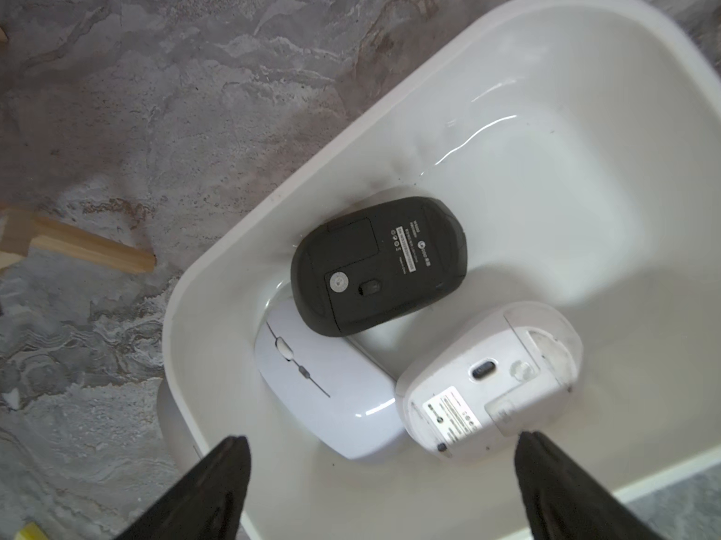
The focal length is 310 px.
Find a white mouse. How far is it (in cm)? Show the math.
Location: (330, 386)
Edge pixels: (262, 326), (396, 445)
Apparent size = √((396 − 262)² + (445 − 326)²) = 179 px
Physical size ≈ 10.5 cm
Distance from the camera = focal length × physical size ÷ apparent size = 310 × 10.5 ÷ 179 = 18.2 cm
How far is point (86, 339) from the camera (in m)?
0.250
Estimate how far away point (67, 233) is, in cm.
18.2
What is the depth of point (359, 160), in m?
0.146
